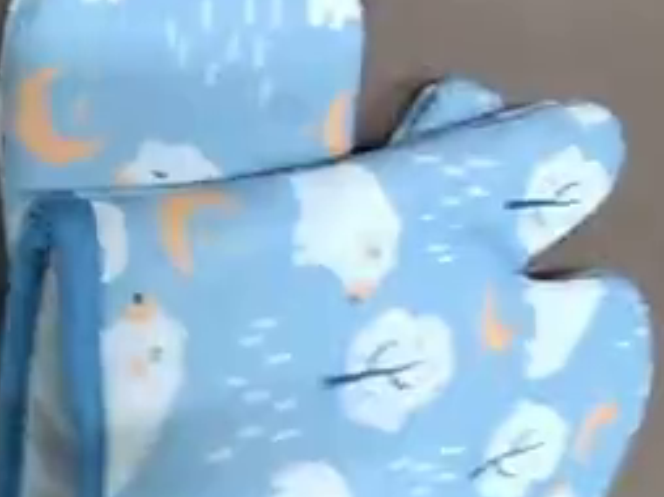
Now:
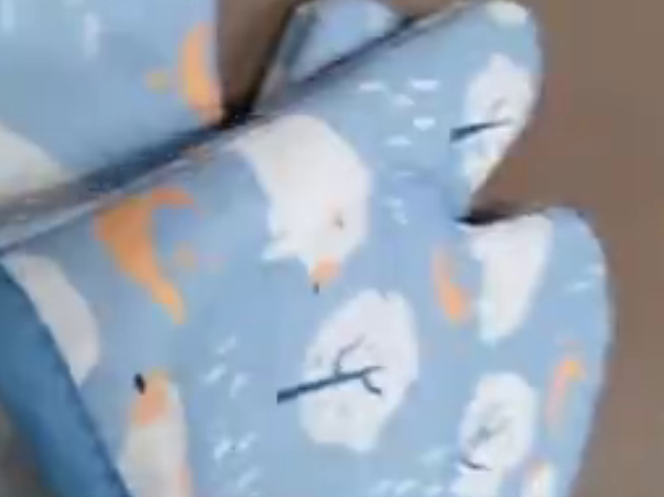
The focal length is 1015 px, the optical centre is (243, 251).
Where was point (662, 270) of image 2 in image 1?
out of view
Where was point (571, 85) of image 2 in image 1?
[654, 173]
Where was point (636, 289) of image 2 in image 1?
out of view
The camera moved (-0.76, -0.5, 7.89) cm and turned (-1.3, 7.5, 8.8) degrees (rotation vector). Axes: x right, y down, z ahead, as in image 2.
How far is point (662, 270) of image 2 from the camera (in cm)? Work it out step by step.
In image 1: out of view, so can't triangulate
Depth by eye ≈ 40.3 cm
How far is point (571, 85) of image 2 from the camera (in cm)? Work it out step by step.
In image 1: (654, 173)
Lens distortion: small
Without the rotation = (654, 173) rotated by (1.3, -7.5, -8.8) degrees = (490, 104)
Shift in x = 490 - 571 = -81 px
Pixels from centre = 490 - 243 = 247 px
Depth = (focal length × move right - pixels from centre × move ahead) / shift = (1015 × (-0.76) - 247 × 7.89) / (-81) = (-771.4 - 1948.83) / (-81) = -2720.23 / (-81) = 33.6 cm
